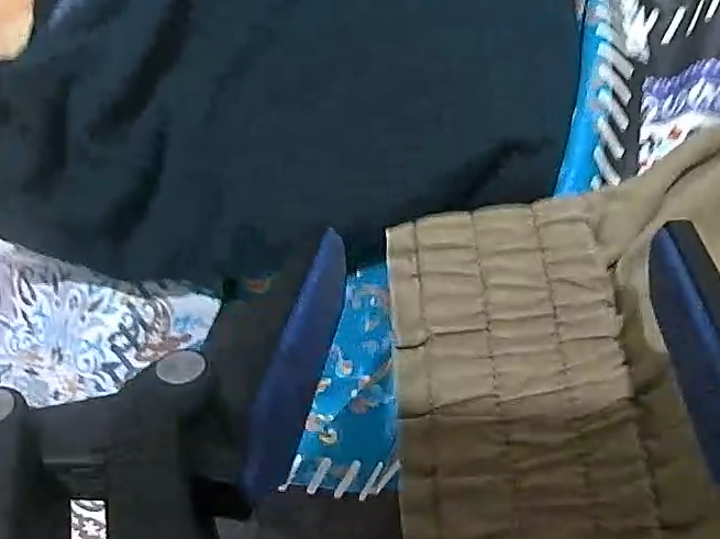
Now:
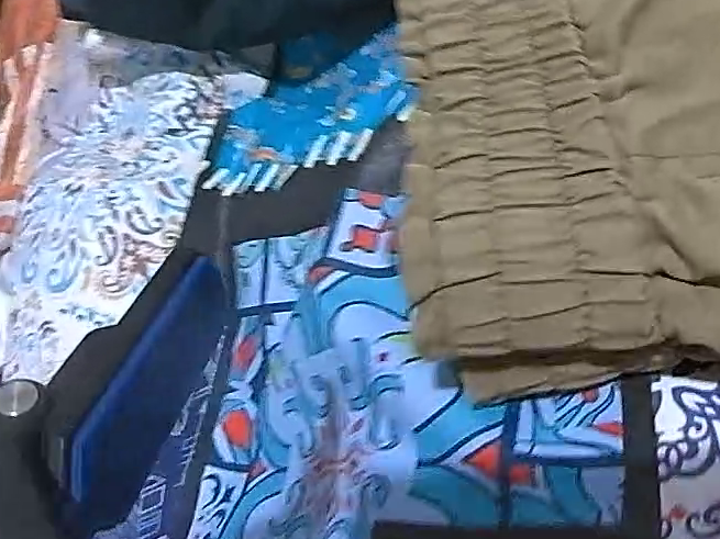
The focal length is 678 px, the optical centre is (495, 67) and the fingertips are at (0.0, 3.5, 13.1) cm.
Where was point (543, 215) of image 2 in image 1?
out of view
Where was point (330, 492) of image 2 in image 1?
out of view
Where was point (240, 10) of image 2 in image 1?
[177, 240]
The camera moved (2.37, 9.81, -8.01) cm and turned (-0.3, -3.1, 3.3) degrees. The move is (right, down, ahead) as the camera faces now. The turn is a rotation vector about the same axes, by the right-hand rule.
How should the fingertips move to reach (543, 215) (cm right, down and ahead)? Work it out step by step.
Match in image 1: out of view, so can't triangulate
Depth ≈ 14.4 cm
Right of the camera = (x - centre x) × depth / focal length = (543 - 495) × 14.4 / 678 = 1.0 cm
Down from the camera = (y - centre y) × depth / focal length = (215 - 67) × 14.4 / 678 = 3.1 cm
Offset = (right, down, depth) - fingertips = (1.0, 3.1, 14.4) - (0.0, 3.5, 13.1) = (1.0, -0.4, 1.3) cm
Between the fingers? maybe
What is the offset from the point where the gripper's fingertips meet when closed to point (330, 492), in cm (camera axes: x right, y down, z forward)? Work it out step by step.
Match in image 1: out of view, so can't triangulate
Depth ≈ 15.6 cm
Right of the camera ≈ -4.6 cm
Down from the camera ≈ 11.8 cm
Offset = (right, down, depth) - fingertips = (-4.6, 11.8, 15.6) - (0.0, 3.5, 13.1) = (-4.6, 8.3, 2.5) cm
Between the fingers? no
